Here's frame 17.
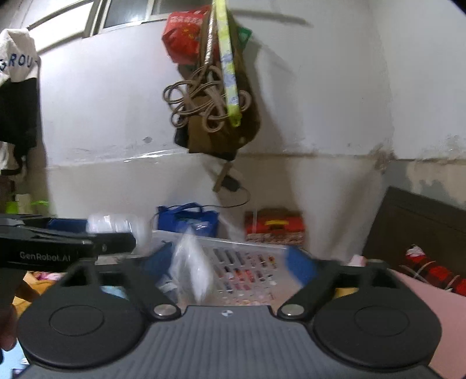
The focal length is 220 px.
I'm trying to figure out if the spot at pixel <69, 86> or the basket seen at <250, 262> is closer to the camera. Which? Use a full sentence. Of the spot at pixel <69, 86> and the basket seen at <250, 262>, the shallower in depth is the basket seen at <250, 262>.
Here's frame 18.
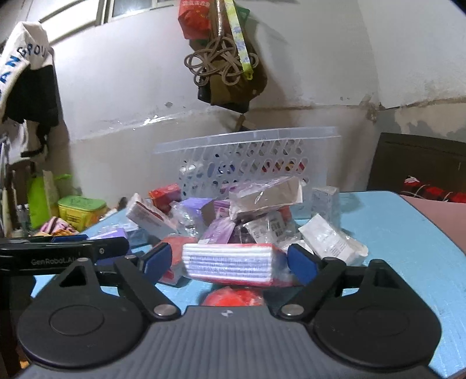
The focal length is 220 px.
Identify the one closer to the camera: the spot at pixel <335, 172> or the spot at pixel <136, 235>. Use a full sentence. The spot at pixel <335, 172> and the spot at pixel <136, 235> differ in depth, and the closer of them is the spot at pixel <136, 235>.
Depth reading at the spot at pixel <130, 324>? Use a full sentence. Measured from the camera, the spot at pixel <130, 324> is 0.045 m away.
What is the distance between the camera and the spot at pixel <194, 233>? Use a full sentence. Relative to the camera, the spot at pixel <194, 233> sits at a depth of 0.248 m.
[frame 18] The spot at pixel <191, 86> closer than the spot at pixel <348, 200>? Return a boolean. false
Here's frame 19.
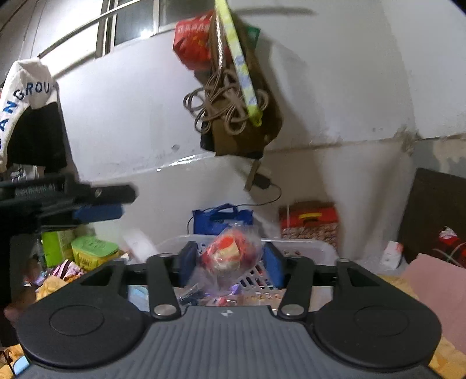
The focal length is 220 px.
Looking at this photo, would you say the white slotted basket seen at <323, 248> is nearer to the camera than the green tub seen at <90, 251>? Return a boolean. true
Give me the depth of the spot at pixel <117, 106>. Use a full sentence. The spot at pixel <117, 106> appears at a camera distance of 0.903 m.
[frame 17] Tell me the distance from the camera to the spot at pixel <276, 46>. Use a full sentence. The distance from the camera to the spot at pixel <276, 46> is 0.802 m.
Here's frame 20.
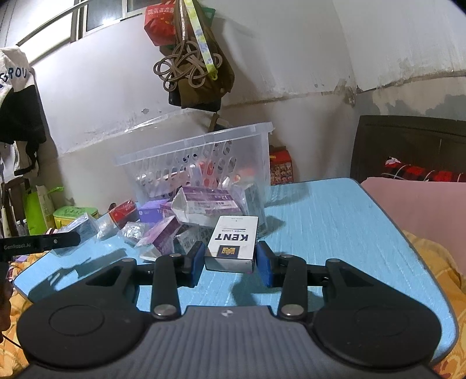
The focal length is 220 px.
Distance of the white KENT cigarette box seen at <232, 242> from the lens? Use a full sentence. The white KENT cigarette box seen at <232, 242> appears at a camera distance of 0.133 m.
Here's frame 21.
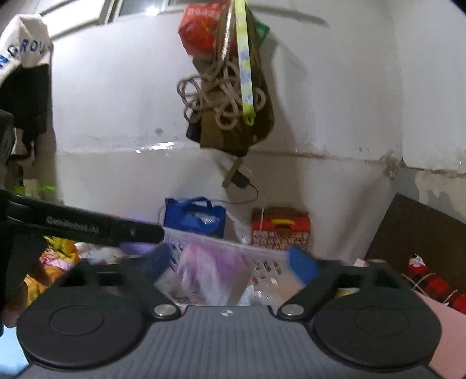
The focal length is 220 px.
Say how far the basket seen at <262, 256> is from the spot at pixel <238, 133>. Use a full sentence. In the real scene, the basket seen at <262, 256> and the spot at pixel <238, 133> are separated by 0.439 m, point to point.
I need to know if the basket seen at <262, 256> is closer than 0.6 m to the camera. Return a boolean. true
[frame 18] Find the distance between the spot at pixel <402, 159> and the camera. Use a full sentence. The distance from the camera to the spot at pixel <402, 159> is 0.820 m.
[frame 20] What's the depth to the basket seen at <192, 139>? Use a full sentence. The z-distance from the camera to the basket seen at <192, 139> is 0.290 m.
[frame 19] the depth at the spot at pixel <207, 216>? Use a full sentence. In camera coordinates, the spot at pixel <207, 216> has a depth of 0.894 m.
